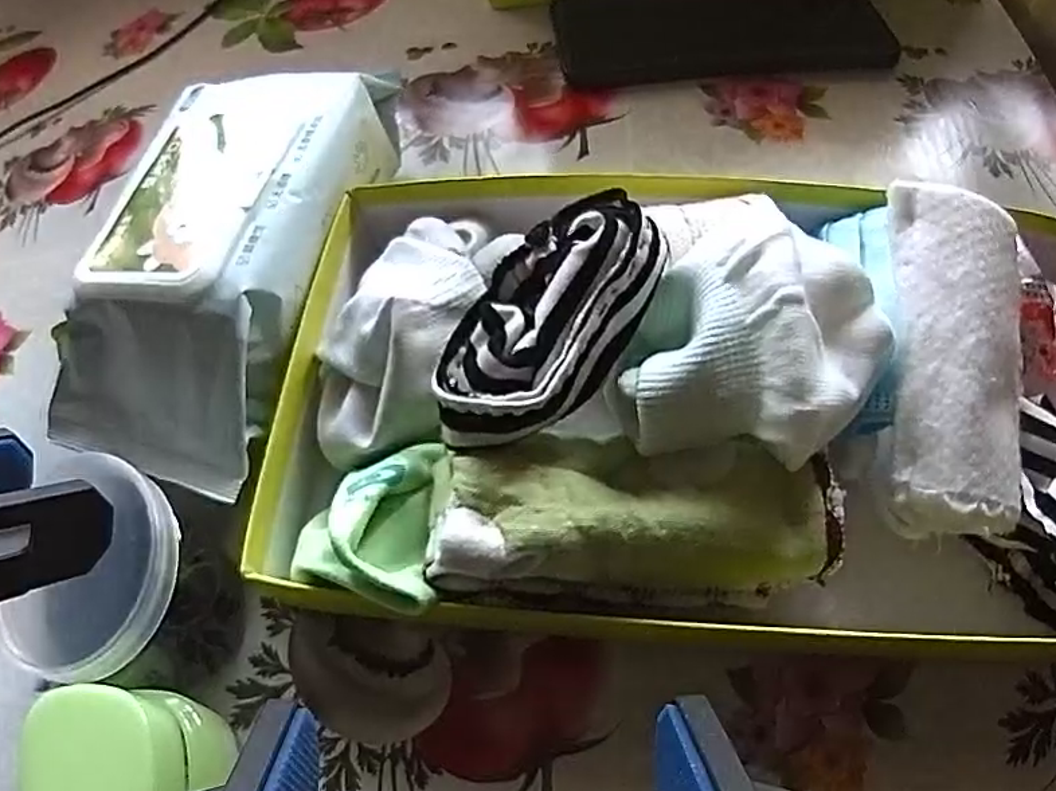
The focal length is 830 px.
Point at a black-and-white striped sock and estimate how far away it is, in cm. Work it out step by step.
Pixel: (551, 325)
Endpoints: (468, 451), (632, 200)
Size in pixels = √((632 - 468)² + (451 - 200)²) = 300 px
Real size ≈ 8.1 cm
Distance from the camera = focal length · real size / size in pixels = 830 · 8.1 / 300 = 22.4 cm
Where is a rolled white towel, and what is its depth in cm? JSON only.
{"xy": [954, 359], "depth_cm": 20.0}
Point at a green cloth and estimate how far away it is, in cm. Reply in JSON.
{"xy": [618, 520], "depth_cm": 20.5}
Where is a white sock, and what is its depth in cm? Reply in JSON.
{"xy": [766, 345], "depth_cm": 19.6}
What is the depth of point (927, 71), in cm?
31.3
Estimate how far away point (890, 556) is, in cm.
23.2
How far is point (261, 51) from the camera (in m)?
0.400
